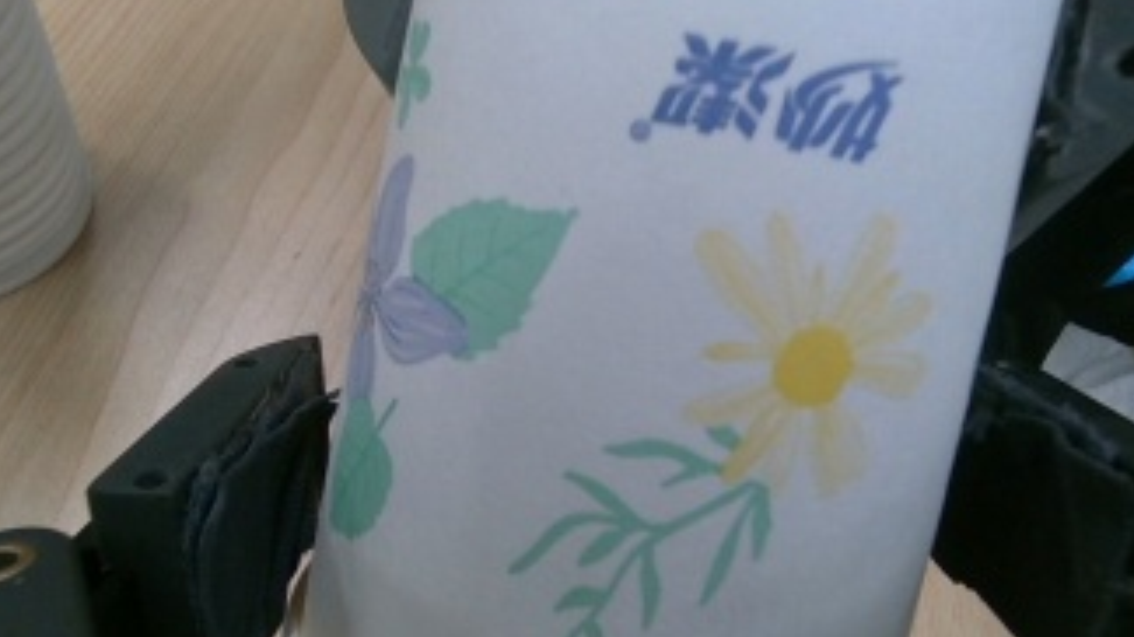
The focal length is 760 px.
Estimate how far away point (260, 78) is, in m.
0.245
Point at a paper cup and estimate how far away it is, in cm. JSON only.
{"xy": [712, 134], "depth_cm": 5.3}
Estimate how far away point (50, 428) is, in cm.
17.3
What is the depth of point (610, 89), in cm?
5.3
